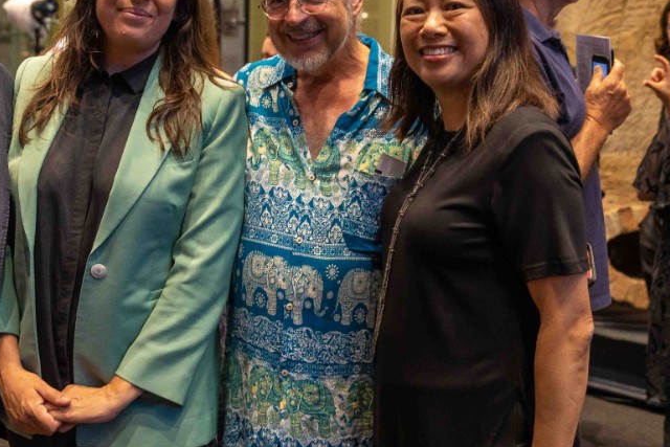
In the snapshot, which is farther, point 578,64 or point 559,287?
point 578,64

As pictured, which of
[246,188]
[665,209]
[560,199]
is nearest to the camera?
[560,199]

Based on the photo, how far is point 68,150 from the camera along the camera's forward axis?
1.73 metres

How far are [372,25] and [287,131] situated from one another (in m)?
3.65

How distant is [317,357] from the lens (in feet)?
5.76

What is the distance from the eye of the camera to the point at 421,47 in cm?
162

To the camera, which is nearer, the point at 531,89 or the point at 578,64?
the point at 531,89

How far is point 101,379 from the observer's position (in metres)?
1.69

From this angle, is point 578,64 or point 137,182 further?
point 578,64

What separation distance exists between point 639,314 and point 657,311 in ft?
7.52

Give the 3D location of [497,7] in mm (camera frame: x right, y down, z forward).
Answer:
(291, -388, 1609)

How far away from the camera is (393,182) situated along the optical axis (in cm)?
174

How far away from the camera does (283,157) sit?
5.86ft

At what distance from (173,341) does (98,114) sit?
48cm

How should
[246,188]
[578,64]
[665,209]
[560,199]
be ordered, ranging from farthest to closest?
[665,209] > [578,64] > [246,188] > [560,199]

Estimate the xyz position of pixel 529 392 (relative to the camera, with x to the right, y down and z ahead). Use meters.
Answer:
(0.33, 0.29, 1.58)

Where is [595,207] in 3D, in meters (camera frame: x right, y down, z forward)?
(0.68, -0.04, 2.41)

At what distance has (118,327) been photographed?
1672mm

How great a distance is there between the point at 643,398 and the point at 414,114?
348 cm

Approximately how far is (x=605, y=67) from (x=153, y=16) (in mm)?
1201

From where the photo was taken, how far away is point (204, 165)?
171 centimetres

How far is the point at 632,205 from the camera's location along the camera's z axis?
5.52 meters

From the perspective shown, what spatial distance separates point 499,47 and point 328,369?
2.26 feet
